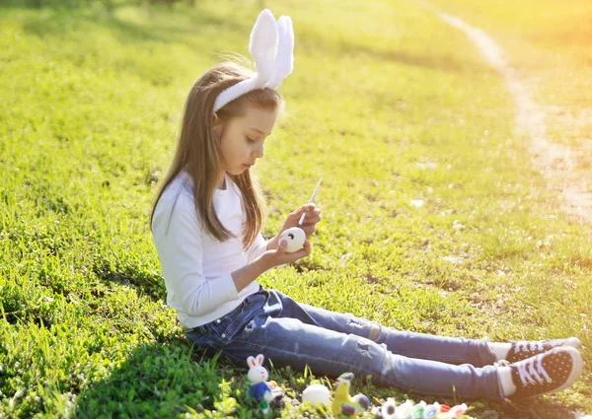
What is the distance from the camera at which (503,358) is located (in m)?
3.21

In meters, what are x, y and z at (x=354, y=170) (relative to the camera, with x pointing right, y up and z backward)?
(0.60, 0.40, -6.73)

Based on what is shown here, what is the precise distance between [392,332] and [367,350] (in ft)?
1.06

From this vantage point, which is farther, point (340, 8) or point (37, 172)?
point (340, 8)

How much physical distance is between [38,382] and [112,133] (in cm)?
411

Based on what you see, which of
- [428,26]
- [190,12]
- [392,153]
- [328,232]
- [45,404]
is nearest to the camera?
[45,404]

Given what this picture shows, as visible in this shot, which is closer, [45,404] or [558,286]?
[45,404]

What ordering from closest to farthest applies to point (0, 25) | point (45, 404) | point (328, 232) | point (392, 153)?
1. point (45, 404)
2. point (328, 232)
3. point (392, 153)
4. point (0, 25)

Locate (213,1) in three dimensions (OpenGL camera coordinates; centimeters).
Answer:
(-210, 530, -1684)

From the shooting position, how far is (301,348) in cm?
303

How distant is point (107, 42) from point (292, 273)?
24.1 ft

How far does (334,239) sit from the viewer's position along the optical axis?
5.00 m

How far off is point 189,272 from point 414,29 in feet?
52.3

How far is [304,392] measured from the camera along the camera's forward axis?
2.85 metres

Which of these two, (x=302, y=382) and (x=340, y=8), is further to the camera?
(x=340, y=8)

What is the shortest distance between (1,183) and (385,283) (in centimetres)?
284

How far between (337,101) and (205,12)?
22.4ft

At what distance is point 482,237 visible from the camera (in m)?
5.14

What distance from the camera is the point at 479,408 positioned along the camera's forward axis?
3.00 m

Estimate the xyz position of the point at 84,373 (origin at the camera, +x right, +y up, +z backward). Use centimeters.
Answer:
(-93, -72, -291)

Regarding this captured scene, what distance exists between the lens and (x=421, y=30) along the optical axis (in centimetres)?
1748

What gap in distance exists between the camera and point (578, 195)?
6.25 m

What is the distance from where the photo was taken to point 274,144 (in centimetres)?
739
